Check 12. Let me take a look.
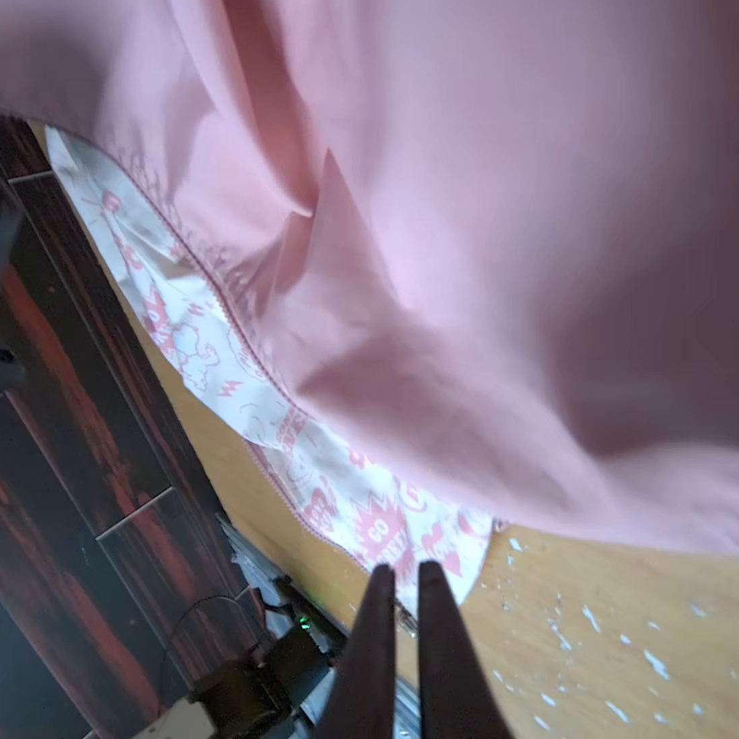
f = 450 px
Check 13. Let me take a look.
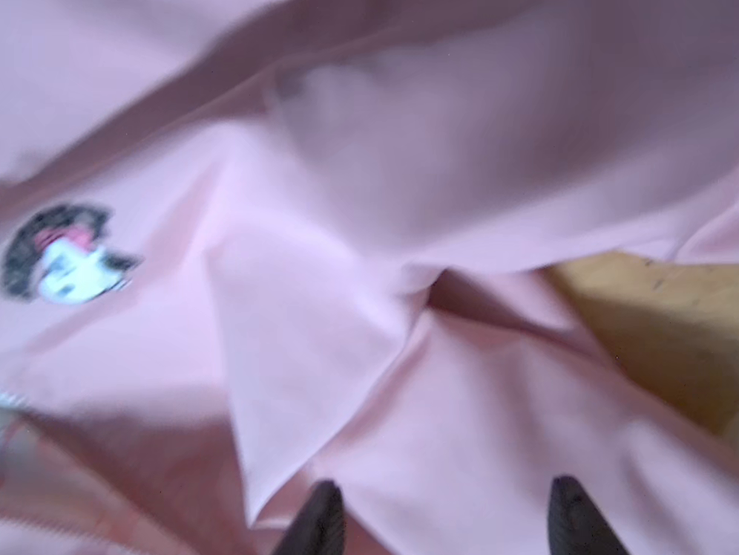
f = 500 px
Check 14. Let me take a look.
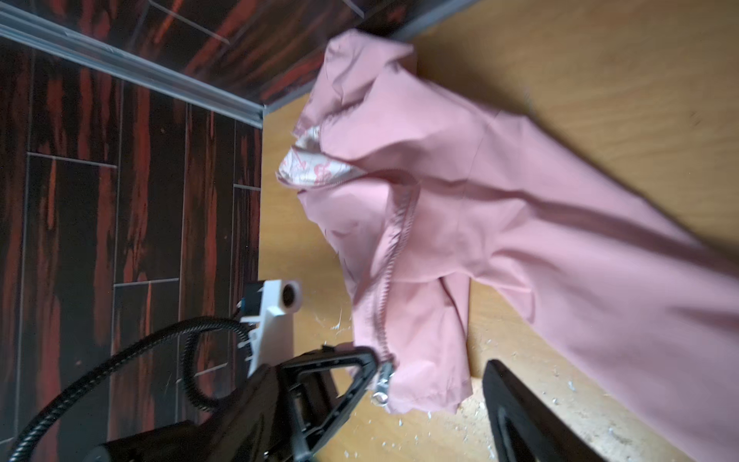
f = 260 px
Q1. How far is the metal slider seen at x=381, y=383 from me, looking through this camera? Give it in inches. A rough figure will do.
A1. Its depth is about 8 inches.

